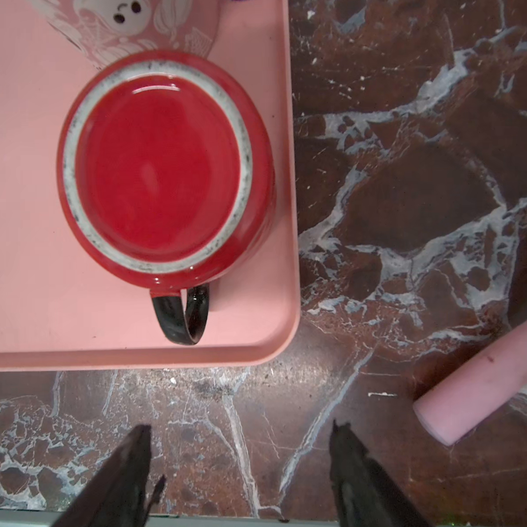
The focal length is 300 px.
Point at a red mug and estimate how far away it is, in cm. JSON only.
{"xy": [166, 167], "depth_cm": 10.9}
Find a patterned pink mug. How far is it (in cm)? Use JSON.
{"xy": [112, 28], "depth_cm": 13.1}
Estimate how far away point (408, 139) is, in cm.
17.9
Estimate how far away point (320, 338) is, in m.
0.194
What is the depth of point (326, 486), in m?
0.203
